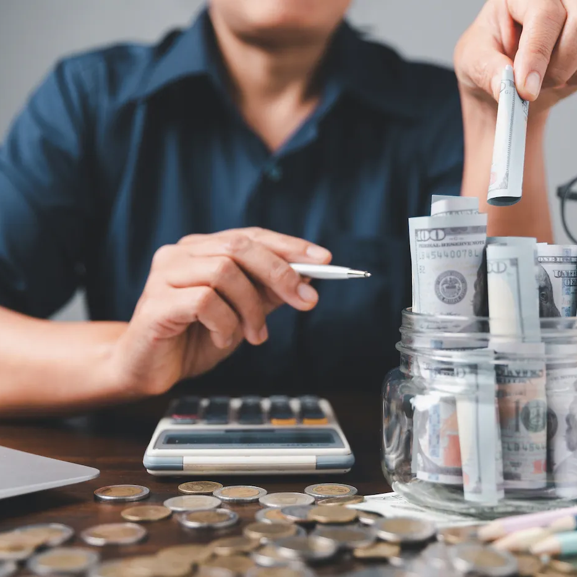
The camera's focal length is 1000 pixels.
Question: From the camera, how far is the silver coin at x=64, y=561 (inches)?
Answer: 14.7 in

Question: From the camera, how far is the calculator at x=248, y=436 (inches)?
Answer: 21.2 in

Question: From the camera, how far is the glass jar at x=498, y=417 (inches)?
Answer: 16.4 in

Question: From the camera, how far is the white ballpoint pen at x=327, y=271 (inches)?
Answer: 22.1 in

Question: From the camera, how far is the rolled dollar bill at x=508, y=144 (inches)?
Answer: 18.7 in

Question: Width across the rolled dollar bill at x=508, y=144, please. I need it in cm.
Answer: 1.5 cm

